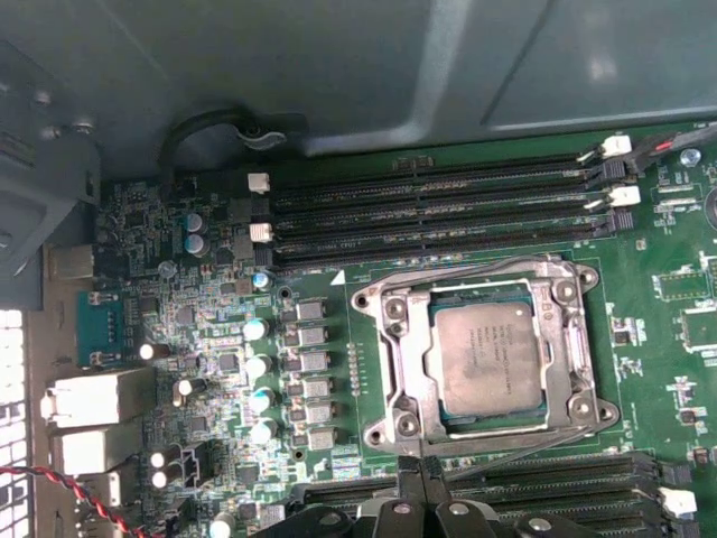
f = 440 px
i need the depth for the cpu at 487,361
Approx. 17.5 centimetres
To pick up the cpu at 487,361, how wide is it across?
Approx. 3.9 centimetres
